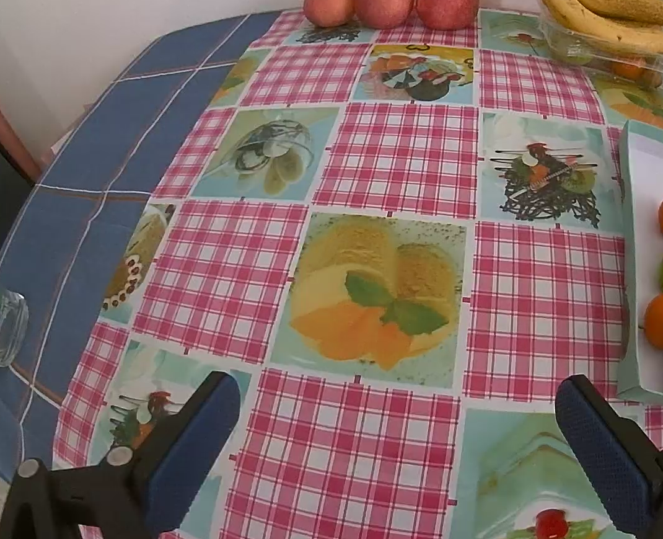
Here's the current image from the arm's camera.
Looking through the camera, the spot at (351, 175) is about 29.8cm away.
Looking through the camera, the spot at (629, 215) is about 20.3cm away.
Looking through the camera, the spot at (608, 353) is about 18.8cm away.
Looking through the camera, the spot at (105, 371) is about 25.8cm away.
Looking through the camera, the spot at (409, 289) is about 24.1cm away.
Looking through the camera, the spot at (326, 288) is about 25.4cm away.
